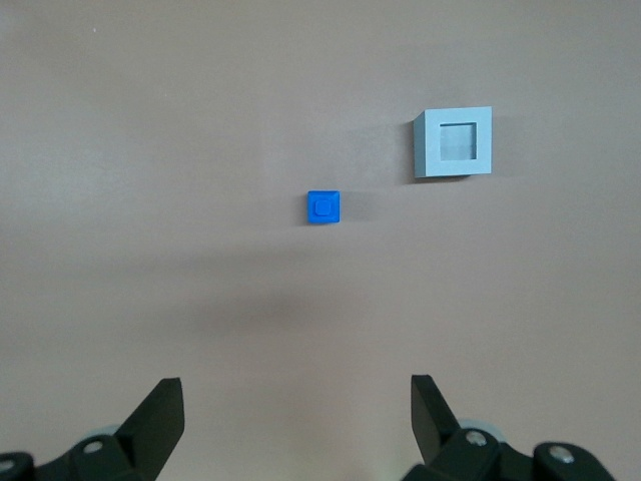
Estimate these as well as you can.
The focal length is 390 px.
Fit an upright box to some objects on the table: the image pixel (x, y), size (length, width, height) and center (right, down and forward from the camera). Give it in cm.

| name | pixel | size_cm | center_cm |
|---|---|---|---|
| light blue square box | [451, 141] | [9.5, 9.0, 7.8] | [18.7, -14.0, 56.5] |

